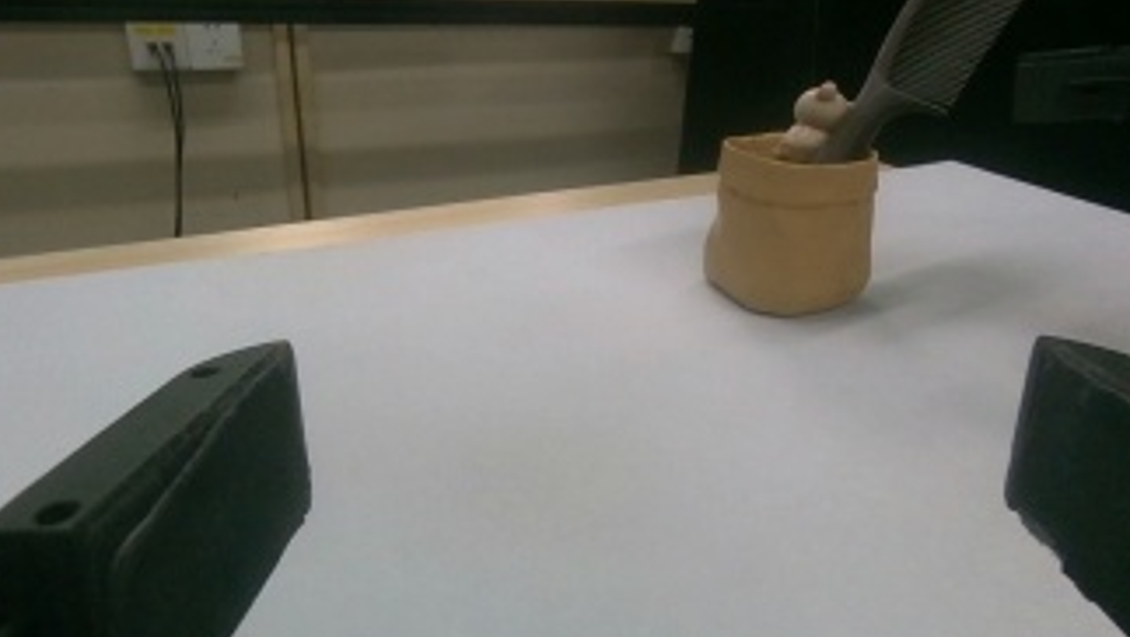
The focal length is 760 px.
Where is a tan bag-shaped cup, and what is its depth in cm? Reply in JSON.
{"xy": [795, 222], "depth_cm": 35.3}
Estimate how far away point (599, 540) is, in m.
0.231
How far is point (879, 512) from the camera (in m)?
0.250
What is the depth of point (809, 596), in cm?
21.6
